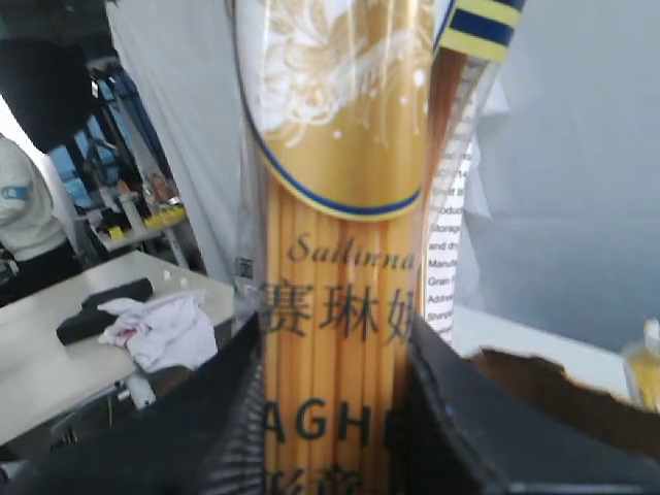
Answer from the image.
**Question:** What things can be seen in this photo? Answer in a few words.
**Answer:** Spaghetti package, dark gripper fingers, tables, cloth, curtain, part of a person

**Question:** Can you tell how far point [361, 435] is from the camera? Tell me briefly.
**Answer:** In camera coordinates, point [361, 435] has a depth of 94 mm.

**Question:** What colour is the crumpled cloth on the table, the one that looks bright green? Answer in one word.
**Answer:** White

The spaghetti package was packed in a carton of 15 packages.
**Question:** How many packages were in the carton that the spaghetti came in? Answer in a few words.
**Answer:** 15 packages

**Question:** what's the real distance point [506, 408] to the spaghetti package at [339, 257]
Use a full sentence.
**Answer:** A straight line from point [506, 408] to the spaghetti package at [339, 257] would be 35 mm long.

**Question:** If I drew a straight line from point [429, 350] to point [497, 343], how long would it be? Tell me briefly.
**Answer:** The distance separating point [429, 350] and point [497, 343] is roughly 856 mm.

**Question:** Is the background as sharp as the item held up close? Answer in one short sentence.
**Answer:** No, the background is blurrier than the item held up close.

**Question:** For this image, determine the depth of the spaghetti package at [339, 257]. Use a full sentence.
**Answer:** The camera depth at the spaghetti package at [339, 257] is 88 mm.

